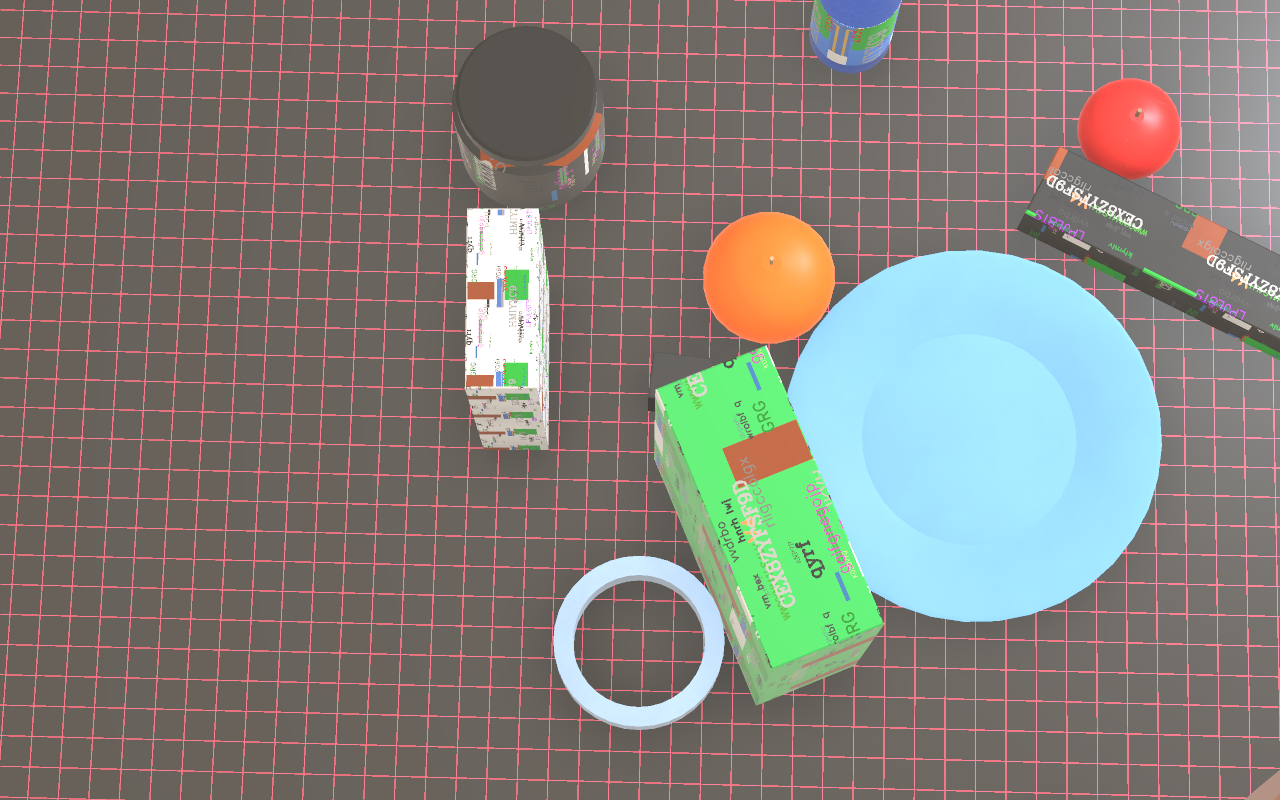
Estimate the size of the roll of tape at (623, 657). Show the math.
True size ≈ 9.9 cm
Endpoints: (578, 703), (699, 581)
Apparent size = sqrt((699 - 578)^2 + (703 - 581)^2) = 172 px
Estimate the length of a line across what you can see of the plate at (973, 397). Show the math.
True size ≈ 21.9 cm
Endpoints: (914, 258), (1060, 602)
Apparent size = sqrt((1060 - 914)^2 + (602 - 258)^2) = 374 px
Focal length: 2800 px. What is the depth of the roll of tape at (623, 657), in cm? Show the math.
Distance from the camera = focal length * true size / apparent size = 2800 * 9.9 / 172 = 161.2 cm
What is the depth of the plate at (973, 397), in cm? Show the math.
Distance from the camera = focal length * true size / apparent size = 2800 * 21.9 / 374 = 164.0 cm
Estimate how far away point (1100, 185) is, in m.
1.644
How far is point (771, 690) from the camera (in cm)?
155.7
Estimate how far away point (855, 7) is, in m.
1.595
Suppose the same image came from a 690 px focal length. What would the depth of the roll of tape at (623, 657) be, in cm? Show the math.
Distance from the camera = focal length * true size / apparent size = 690 * 9.9 / 172 = 39.7 cm
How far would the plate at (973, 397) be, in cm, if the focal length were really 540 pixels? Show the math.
Distance from the camera = focal length * true size / apparent size = 540 * 21.9 / 374 = 31.6 cm
